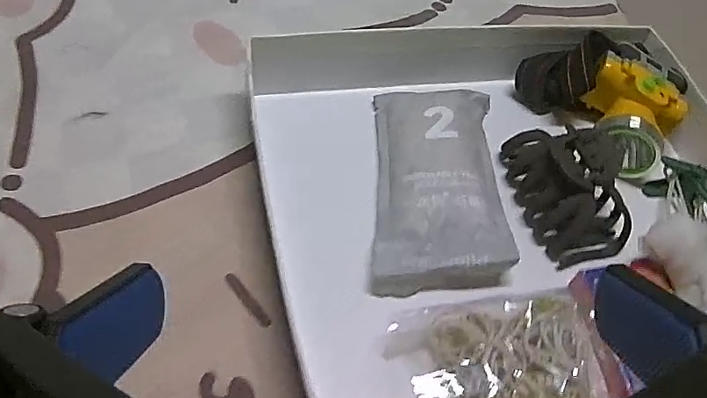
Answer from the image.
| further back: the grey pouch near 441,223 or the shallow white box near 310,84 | the shallow white box |
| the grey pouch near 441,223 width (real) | 71 millimetres |
